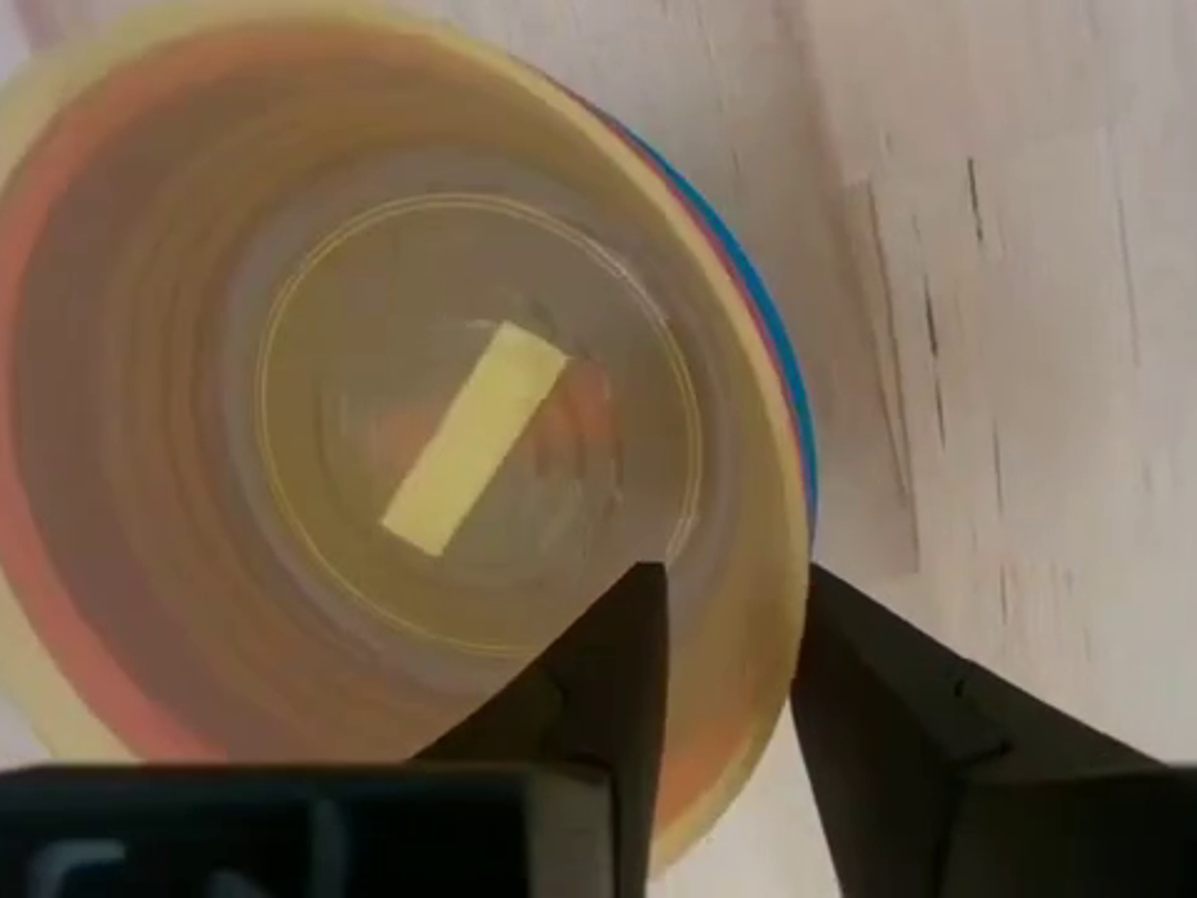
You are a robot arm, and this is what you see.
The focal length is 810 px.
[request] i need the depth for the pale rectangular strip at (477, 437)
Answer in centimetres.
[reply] 14.2 centimetres.
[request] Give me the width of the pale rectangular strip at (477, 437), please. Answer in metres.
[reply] 0.013 metres.
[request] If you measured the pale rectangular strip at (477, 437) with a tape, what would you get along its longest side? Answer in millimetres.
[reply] 44 millimetres.
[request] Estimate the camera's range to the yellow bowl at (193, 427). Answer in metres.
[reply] 0.132 metres.
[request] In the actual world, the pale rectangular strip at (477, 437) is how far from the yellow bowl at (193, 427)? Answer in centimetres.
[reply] 4.6 centimetres.
